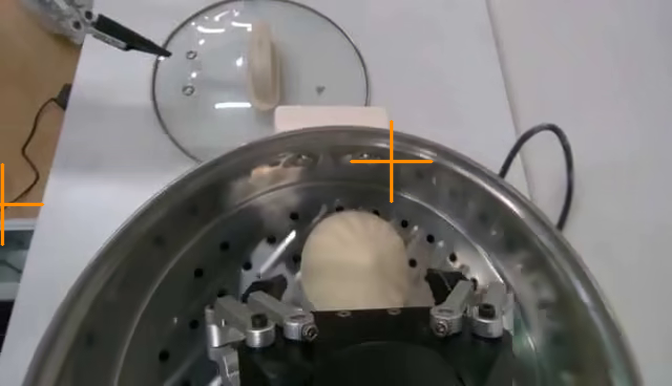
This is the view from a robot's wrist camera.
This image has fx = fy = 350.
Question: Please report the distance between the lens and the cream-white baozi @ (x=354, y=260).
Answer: 20.6 centimetres

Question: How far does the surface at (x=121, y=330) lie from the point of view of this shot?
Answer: 20.3 centimetres

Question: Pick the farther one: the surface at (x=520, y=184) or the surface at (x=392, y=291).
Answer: the surface at (x=520, y=184)

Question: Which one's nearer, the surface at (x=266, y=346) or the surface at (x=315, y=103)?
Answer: the surface at (x=266, y=346)

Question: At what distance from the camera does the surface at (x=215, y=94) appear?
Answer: 44.4 centimetres

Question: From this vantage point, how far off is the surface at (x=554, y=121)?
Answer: 49.9 centimetres

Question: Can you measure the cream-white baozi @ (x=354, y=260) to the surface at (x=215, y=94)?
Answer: 33.8 centimetres

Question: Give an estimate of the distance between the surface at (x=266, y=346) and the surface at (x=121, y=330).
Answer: 11.9 centimetres

